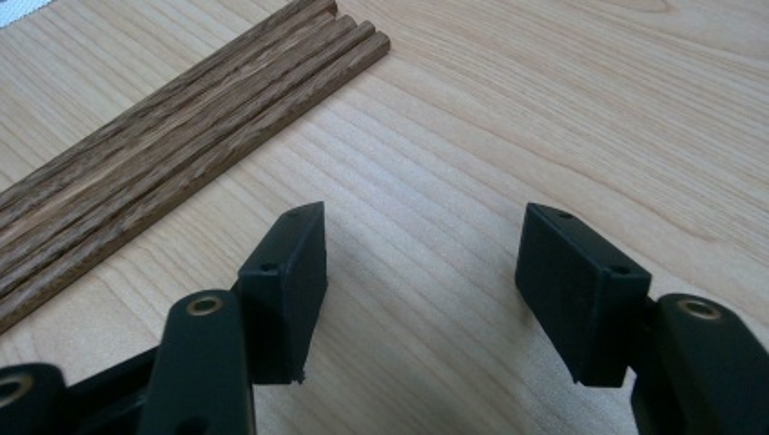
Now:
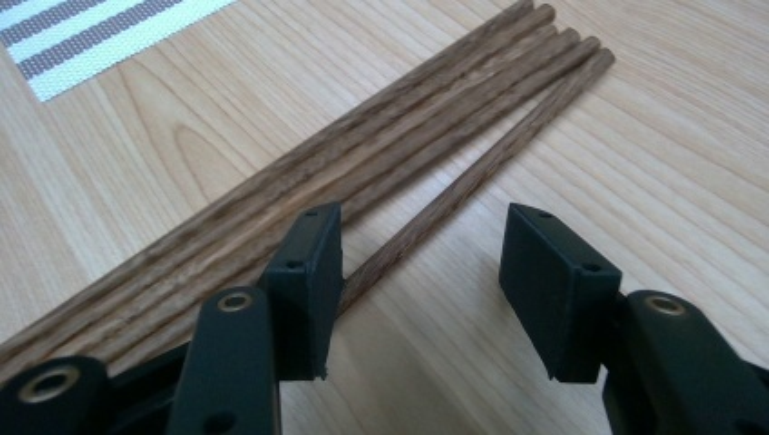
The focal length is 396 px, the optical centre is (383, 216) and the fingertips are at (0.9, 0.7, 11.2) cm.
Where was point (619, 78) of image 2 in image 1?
[398, 58]
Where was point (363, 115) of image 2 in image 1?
[130, 118]
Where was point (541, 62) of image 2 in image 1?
[314, 49]
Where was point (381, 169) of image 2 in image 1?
[140, 169]
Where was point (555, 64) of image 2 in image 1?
[327, 50]
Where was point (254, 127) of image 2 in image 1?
[23, 144]
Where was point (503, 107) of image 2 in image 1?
[270, 96]
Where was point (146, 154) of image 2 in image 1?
out of view
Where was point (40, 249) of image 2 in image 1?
out of view
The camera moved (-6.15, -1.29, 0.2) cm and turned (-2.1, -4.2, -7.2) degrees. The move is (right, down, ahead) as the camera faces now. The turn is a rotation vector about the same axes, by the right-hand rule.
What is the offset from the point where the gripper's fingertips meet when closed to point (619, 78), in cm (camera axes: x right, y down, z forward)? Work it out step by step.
Same point in image 1: (398, 58)
Lens distortion: small
Without the rotation = (398, 58) rotated by (2.1, 4.2, 7.2) degrees = (449, 45)
Parallax in x = 449 - 619 = -170 px
Pixels from centre = 449 - 383 = 66 px
Depth = (focal length · move right - pixels from centre · move ahead) / parallax = (396 · (-6.15) - 66 · 0.2) / (-170) = (-2435.4 - 13.2) / (-170) = -2448.6 / (-170) = 14.4 cm
Right of the camera = (x - centre x) · depth / focal length = (619 - 383) · 14.4 / 396 = 8.6 cm
Down from the camera = (y - centre y) · depth / focal length = (78 - 216) · 14.4 / 396 = -5.0 cm
Offset = (right, down, depth) - fingertips = (8.6, -5.0, 14.4) - (0.9, 0.7, 11.2) = (7.7, -5.7, 3.2) cm
Is that point where the fingertips would close? no
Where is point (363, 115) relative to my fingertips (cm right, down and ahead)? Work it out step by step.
Same point in image 1: (130, 118)
Lens distortion: small
Without the rotation = (130, 118) rotated by (2.1, 4.2, 7.2) degrees = (181, 79)
Parallax in x = 181 - 363 = -182 px
Pixels from centre = 181 - 383 = -202 px
Depth = (focal length · move right - pixels from centre · move ahead) / parallax = (396 · (-6.15) - (-202) · 0.2) / (-182) = (-2435.4 - (-40.4)) / (-182) = -2395 / (-182) = 13.2 cm
Right of the camera = (x - centre x) · depth / focal length = (363 - 383) · 13.2 / 396 = -0.7 cm
Down from the camera = (y - centre y) · depth / focal length = (115 - 216) · 13.2 / 396 = -3.4 cm
Offset = (right, down, depth) - fingertips = (-0.7, -3.4, 13.2) - (0.9, 0.7, 11.2) = (-1.6, -4.1, 2.0) cm
Is that point where the fingertips would close? no
